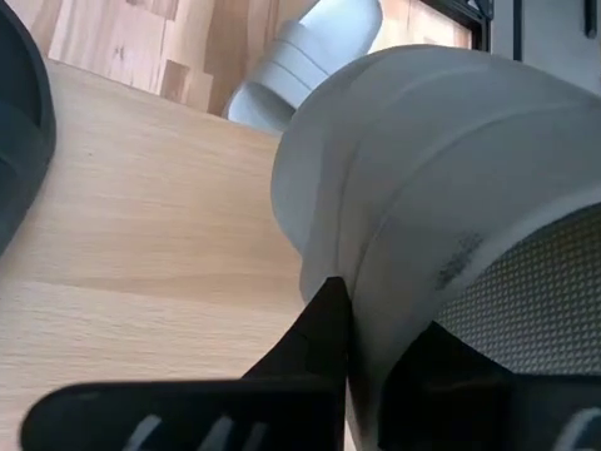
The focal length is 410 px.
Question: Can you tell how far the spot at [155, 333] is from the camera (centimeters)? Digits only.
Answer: 20.5

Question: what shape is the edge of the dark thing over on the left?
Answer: it has a smooth, rounded edge.

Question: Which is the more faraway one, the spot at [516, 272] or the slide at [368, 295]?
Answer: spot at [516, 272]

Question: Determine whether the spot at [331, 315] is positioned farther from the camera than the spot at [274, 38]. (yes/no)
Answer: no

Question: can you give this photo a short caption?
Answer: gripper holding a grey slide over wood

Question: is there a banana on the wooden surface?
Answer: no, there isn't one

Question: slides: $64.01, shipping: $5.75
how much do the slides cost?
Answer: the slides cost $64.01.

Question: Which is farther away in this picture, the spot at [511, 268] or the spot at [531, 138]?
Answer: spot at [511, 268]

